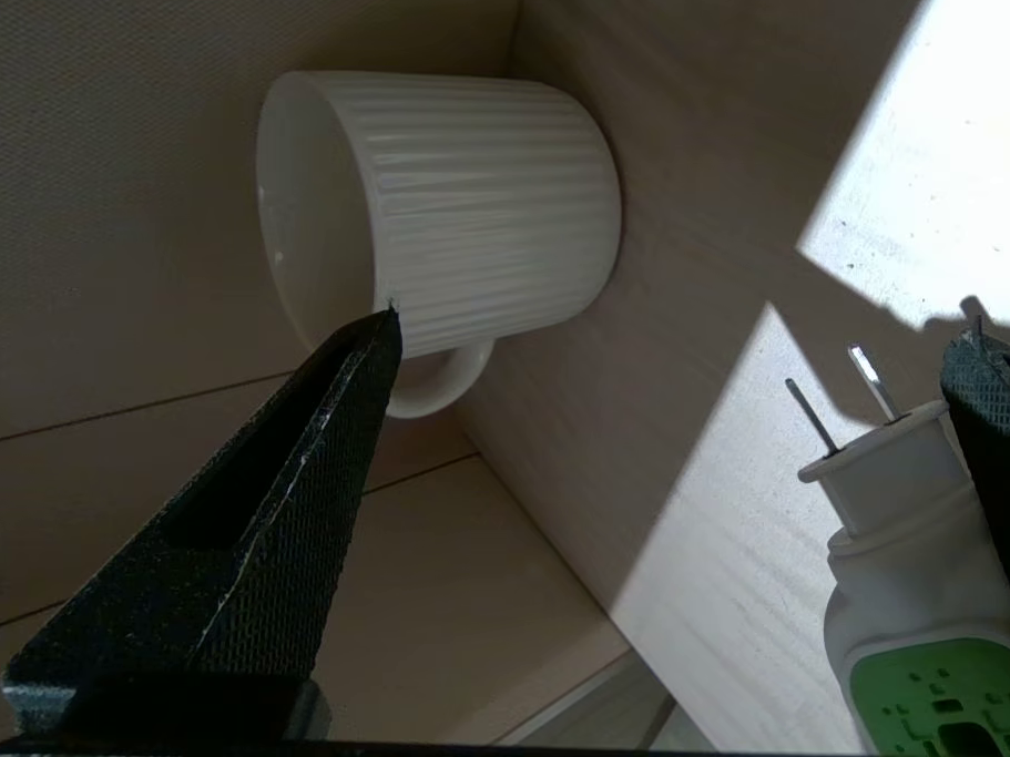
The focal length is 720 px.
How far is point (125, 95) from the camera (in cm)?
20.0
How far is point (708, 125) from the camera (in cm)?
21.9
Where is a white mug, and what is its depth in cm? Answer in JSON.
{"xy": [442, 210], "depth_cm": 20.5}
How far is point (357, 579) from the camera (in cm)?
29.1
